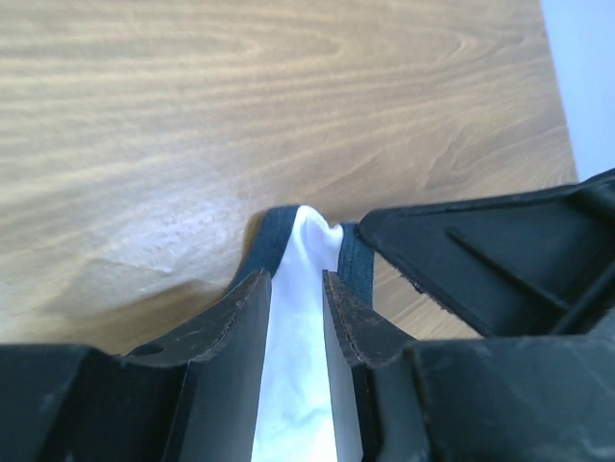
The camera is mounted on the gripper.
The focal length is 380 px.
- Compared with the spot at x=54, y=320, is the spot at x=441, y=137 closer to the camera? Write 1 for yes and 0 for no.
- 0
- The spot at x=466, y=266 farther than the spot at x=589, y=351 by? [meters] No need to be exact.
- 0.11 m
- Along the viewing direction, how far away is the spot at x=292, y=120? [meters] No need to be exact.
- 0.21 m
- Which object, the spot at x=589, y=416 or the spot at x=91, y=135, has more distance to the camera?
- the spot at x=91, y=135
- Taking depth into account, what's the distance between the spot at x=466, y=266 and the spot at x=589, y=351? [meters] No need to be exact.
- 0.11 m
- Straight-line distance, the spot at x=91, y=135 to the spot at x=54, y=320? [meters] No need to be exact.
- 0.07 m
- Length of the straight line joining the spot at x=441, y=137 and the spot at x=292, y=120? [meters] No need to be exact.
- 0.14 m
